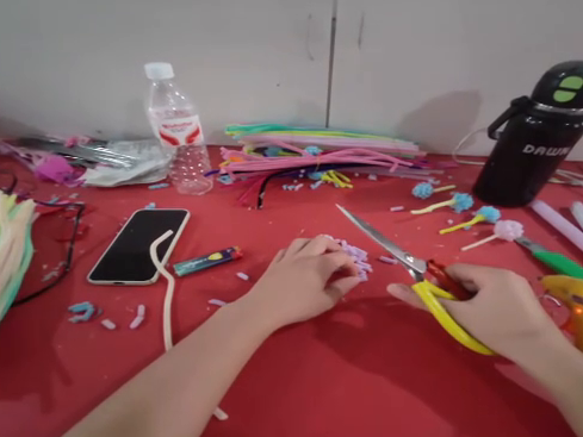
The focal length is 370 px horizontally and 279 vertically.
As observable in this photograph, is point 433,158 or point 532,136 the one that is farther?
point 433,158

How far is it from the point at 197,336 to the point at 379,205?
35.2 centimetres

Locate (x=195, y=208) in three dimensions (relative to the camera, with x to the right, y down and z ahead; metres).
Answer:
(-0.138, -0.018, 0.542)

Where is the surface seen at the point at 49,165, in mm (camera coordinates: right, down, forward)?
(-406, -117, 640)

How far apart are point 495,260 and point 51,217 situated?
0.588 metres

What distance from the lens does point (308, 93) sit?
0.596m

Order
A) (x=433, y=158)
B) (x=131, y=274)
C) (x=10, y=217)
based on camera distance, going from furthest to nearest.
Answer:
1. (x=433, y=158)
2. (x=10, y=217)
3. (x=131, y=274)

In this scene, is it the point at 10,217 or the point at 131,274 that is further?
the point at 10,217

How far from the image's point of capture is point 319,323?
358 millimetres

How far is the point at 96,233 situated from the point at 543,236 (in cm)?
59.0

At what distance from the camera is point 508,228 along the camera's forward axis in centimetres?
45.2

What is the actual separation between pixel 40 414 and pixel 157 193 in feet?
1.270

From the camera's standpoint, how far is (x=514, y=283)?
0.935 ft

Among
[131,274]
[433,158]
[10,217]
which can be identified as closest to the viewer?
[131,274]

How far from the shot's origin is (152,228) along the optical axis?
0.478 meters

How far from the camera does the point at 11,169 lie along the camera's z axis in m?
0.647

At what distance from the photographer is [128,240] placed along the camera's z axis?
458mm

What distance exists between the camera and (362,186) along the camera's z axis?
0.587 m

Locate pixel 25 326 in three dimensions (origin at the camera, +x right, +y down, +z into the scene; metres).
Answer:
(-0.263, 0.142, 0.367)

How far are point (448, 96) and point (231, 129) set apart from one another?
1.120 feet

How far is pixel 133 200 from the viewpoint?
566mm

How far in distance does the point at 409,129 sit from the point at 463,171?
0.428 ft
